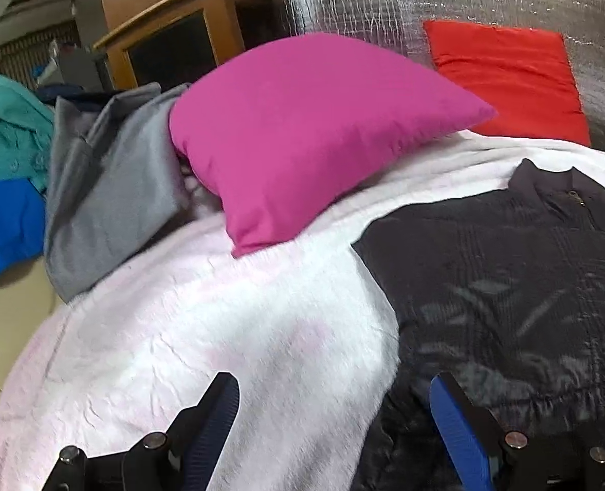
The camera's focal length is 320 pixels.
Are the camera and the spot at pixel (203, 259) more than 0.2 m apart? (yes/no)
yes

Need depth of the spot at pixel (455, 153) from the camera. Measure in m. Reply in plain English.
The depth at the spot at pixel (455, 153) is 0.431 m.

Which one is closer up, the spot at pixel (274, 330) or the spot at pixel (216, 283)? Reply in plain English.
Looking at the spot at pixel (274, 330) and the spot at pixel (216, 283), what sits nearer the lens is the spot at pixel (274, 330).

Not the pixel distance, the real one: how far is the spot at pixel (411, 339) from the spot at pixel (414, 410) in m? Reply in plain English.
Straight-line distance, the spot at pixel (411, 339) to the spot at pixel (414, 410): 0.043 m.

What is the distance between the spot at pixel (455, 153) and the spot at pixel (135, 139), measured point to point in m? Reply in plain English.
The segment joining the spot at pixel (455, 153) and the spot at pixel (135, 139) has a length of 0.513 m.

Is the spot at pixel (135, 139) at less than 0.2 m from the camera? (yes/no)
no

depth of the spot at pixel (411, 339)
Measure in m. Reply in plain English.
The distance between the lens and the spot at pixel (411, 339) is 0.173 m.

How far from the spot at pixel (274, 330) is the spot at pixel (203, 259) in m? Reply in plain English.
The actual distance between the spot at pixel (203, 259) and the spot at pixel (274, 330) is close to 0.158 m.

